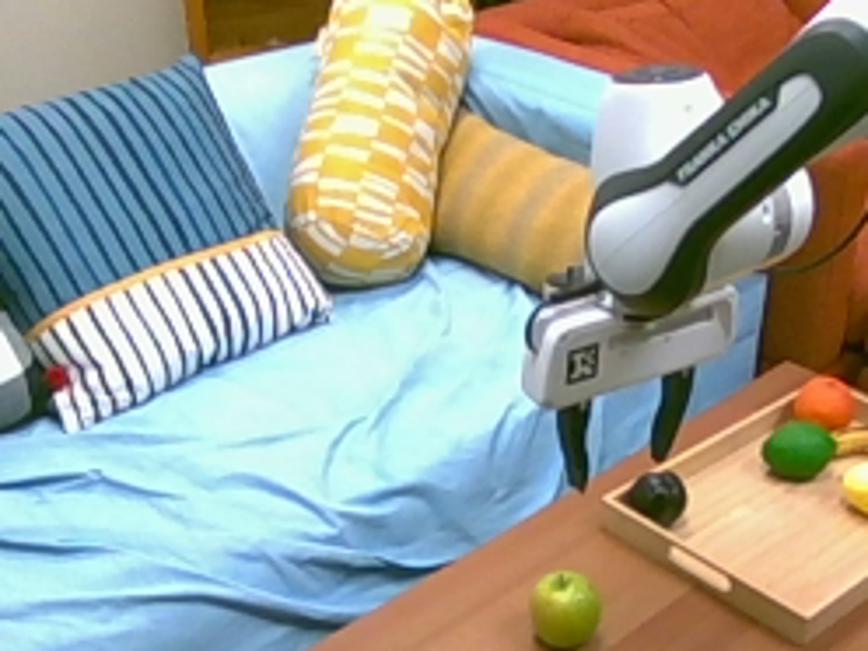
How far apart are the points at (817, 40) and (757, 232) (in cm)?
17.4
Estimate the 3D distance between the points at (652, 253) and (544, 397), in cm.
20.5
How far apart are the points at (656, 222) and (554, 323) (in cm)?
18.0
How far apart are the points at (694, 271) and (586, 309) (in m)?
0.176
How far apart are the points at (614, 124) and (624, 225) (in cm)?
12.8
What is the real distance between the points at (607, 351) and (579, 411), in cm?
5.6
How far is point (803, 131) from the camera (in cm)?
83.3
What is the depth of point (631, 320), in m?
1.103
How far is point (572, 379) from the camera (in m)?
1.105
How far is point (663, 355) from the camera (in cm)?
115.2
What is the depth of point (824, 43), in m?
0.810
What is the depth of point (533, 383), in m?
1.102
